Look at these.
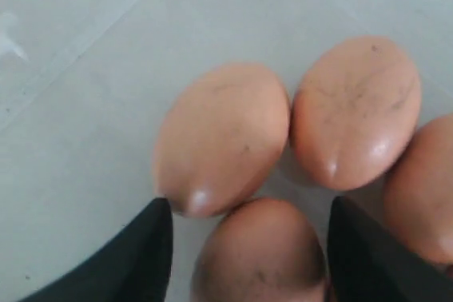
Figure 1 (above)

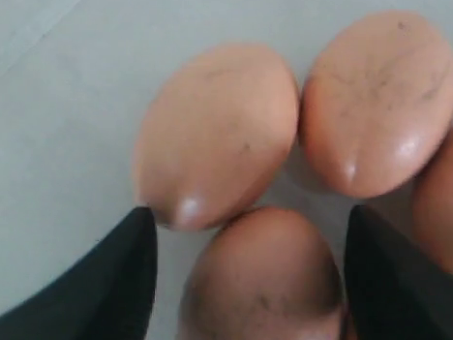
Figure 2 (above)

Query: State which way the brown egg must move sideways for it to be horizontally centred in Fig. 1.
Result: left
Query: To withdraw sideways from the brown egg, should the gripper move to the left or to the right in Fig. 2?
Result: left
